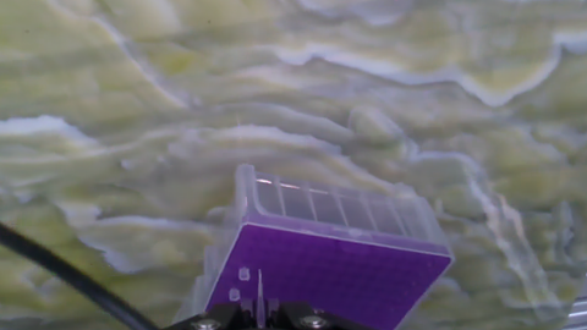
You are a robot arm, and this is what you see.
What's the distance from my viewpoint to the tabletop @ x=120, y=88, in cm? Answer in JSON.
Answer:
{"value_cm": 25.8}
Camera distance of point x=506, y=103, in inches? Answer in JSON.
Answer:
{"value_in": 11.6}
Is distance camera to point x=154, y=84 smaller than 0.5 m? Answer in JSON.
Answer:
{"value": true}
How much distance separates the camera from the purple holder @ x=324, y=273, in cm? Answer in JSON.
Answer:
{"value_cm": 29.9}
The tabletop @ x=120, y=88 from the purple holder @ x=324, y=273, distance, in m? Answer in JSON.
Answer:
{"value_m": 0.143}
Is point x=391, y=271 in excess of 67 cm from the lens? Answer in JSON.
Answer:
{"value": false}
